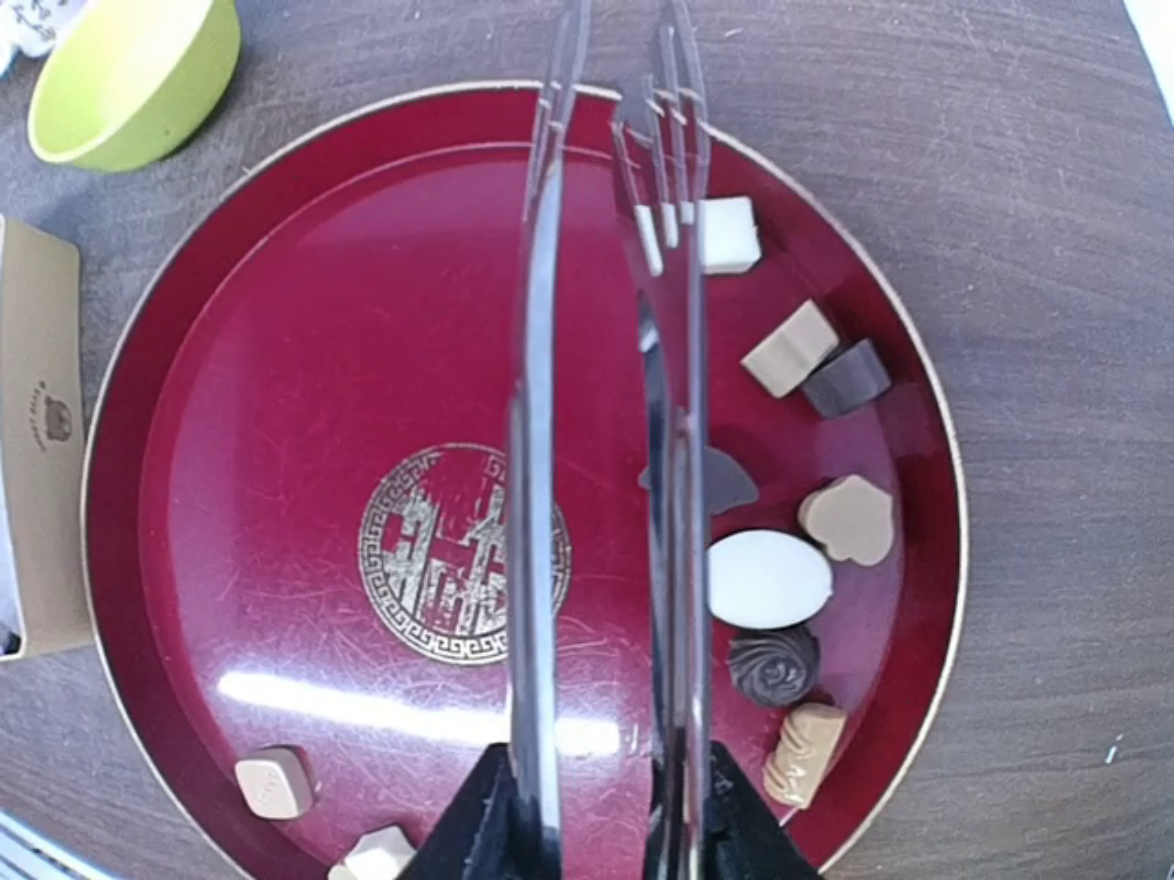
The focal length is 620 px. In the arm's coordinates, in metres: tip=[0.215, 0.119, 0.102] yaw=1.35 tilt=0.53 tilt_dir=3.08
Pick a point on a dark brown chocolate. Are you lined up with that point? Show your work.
Dark brown chocolate: at (773, 660)
Going straight down, the gripper lands at: (633, 646)
Gap right in the picture ≈ 0.040 m
Gap up in the picture ≈ -0.001 m
Picture right, in the arm's axes = (cos(yaw), sin(yaw)) = (cos(1.35), sin(1.35)) = (0.219, 0.976)
Picture up, in the arm's axes = (-sin(yaw), cos(yaw)) = (-0.976, 0.219)
Move = gap right * picture right + gap up * picture up = 0.040 * (0.219, 0.976) + (-0.001) * (-0.976, 0.219) = (0.010, 0.039) m
New position = tip + move = (0.215, 0.119) + (0.010, 0.039) = (0.225, 0.158) m
Distance to move = sqrt(0.010^2 + 0.039^2) = 0.040 m
Lined up (within 0.02 m)? 0.040 >= 0.02, so no
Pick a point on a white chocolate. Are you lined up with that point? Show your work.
White chocolate: at (767, 576)
Going straight down, the gripper lands at: (633, 646)
Gap right in the picture ≈ 0.038 m
Gap up in the picture ≈ 0.023 m
Picture right, in the arm's axes = (cos(yaw), sin(yaw)) = (cos(1.35), sin(1.35)) = (0.219, 0.976)
Picture up, in the arm's axes = (-sin(yaw), cos(yaw)) = (-0.976, 0.219)
Move = gap right * picture right + gap up * picture up = 0.038 * (0.219, 0.976) + 0.023 * (-0.976, 0.219) = (-0.014, 0.042) m
New position = tip + move = (0.215, 0.119) + (-0.014, 0.042) = (0.201, 0.161) m
Distance to move = sqrt((-0.014)^2 + 0.042^2) = 0.044 m
Lined up (within 0.02 m)? 0.044 >= 0.02, so no
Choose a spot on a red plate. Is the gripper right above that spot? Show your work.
Red plate: at (296, 486)
Going straight down, the gripper lands at: (633, 646)
Gap right in the picture ≈ -0.114 m
Gap up in the picture ≈ 0.049 m
Picture right, in the arm's axes = (cos(yaw), sin(yaw)) = (cos(1.35), sin(1.35)) = (0.219, 0.976)
Picture up, in the arm's axes = (-sin(yaw), cos(yaw)) = (-0.976, 0.219)
Move = gap right * picture right + gap up * picture up = -0.114 * (0.219, 0.976) + 0.049 * (-0.976, 0.219) = (-0.073, -0.101) m
New position = tip + move = (0.215, 0.119) + (-0.073, -0.101) = (0.142, 0.018) m
Distance to move = sqrt((-0.073)^2 + (-0.101)^2) = 0.125 m
Lined up (within 0.02 m)? 0.125 >= 0.02, so no
